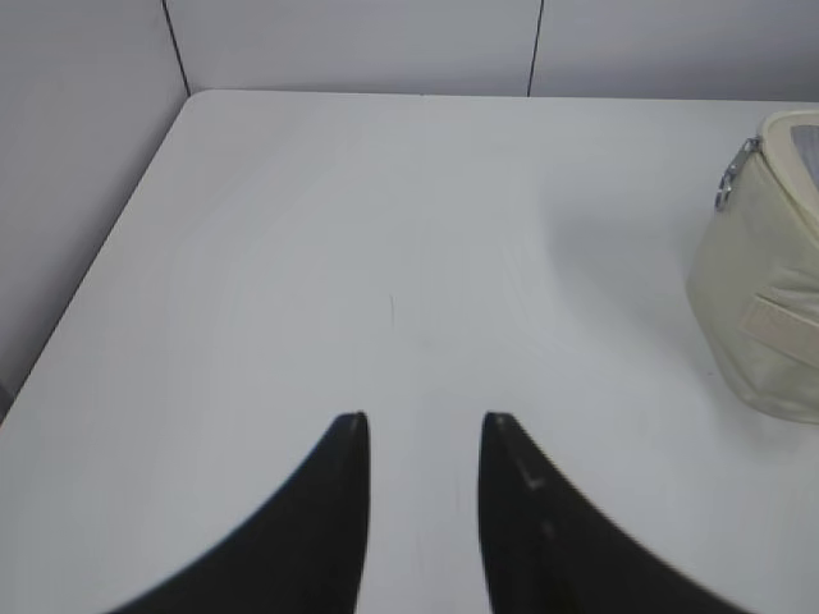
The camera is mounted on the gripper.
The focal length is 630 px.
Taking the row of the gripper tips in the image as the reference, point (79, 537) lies below it.
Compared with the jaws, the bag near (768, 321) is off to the right.
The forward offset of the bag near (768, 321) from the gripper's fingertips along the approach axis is 236 millimetres.
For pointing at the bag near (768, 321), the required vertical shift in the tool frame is down.
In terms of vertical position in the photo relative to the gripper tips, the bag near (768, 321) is further up.
